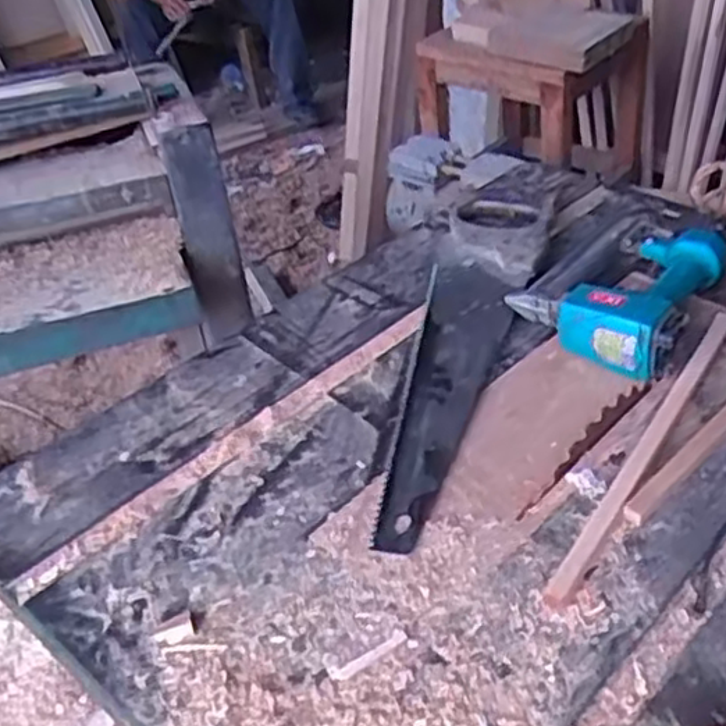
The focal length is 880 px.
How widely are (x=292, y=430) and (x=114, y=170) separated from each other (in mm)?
793

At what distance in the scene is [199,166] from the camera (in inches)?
51.90

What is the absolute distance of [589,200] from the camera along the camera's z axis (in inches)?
40.78

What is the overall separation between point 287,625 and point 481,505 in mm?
168

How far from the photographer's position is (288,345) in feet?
2.867

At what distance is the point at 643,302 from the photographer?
2.453 feet

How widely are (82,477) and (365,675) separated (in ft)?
1.057

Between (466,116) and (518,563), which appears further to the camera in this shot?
(466,116)

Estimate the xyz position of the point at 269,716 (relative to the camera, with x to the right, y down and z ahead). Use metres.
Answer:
(-0.056, 0.216, 0.547)

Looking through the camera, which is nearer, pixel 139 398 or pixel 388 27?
pixel 139 398

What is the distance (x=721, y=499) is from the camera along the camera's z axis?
2.102 feet

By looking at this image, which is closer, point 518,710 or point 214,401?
point 518,710

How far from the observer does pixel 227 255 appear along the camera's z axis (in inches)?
54.67

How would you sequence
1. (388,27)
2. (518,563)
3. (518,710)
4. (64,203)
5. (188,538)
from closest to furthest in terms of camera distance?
(518,710) → (518,563) → (188,538) → (64,203) → (388,27)

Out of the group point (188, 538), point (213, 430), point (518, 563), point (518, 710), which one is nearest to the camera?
point (518, 710)

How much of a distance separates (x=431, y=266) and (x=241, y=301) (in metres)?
0.552

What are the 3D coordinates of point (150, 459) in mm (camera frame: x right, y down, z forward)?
(-177, 81, 764)

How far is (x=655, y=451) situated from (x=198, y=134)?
0.895m

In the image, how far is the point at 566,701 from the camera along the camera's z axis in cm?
52.8

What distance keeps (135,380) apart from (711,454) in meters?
1.812

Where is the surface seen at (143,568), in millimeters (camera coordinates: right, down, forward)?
(-159, 151, 667)

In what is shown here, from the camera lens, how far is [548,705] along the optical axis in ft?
1.729

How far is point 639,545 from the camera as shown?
0.615 metres
